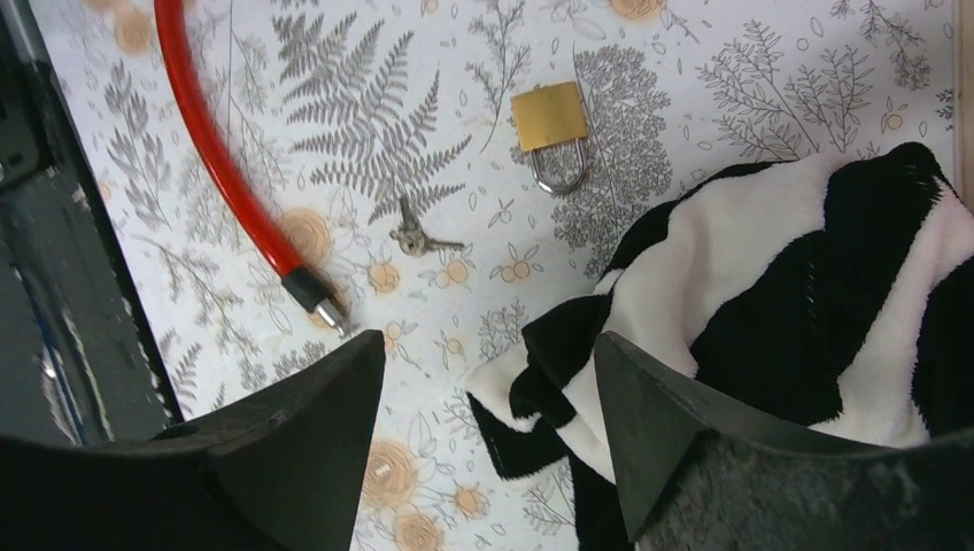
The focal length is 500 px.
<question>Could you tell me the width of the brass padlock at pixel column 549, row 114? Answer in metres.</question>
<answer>0.036</answer>
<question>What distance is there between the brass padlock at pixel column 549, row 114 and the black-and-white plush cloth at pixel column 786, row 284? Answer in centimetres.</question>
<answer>14.8</answer>
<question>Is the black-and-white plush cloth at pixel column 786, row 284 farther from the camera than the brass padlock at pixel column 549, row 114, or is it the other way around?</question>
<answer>brass padlock</answer>
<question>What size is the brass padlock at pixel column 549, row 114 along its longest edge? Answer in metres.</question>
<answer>0.059</answer>
